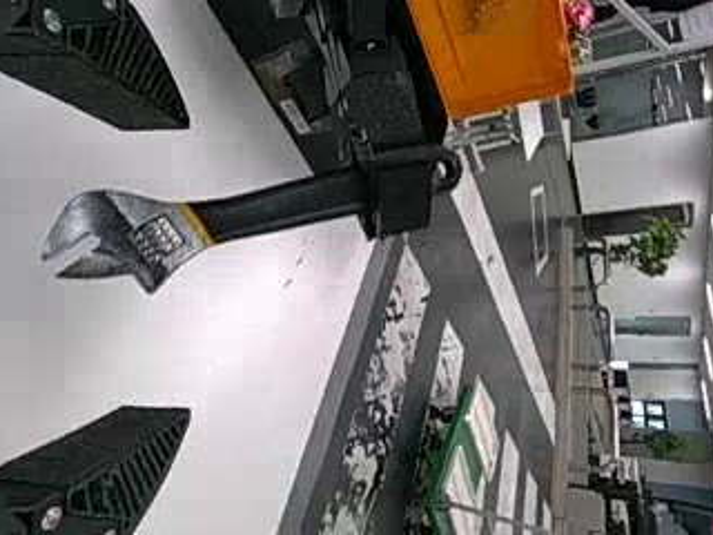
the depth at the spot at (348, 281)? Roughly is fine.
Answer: roughly 713 mm
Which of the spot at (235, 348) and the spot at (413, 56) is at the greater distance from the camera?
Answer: the spot at (413, 56)
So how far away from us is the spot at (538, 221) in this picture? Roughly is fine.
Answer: roughly 6396 mm
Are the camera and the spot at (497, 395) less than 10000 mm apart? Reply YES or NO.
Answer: YES
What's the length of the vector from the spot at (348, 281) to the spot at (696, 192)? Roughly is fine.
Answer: roughly 10879 mm
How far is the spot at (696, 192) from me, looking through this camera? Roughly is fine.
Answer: roughly 9211 mm
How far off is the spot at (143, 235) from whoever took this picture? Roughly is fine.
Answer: roughly 273 mm
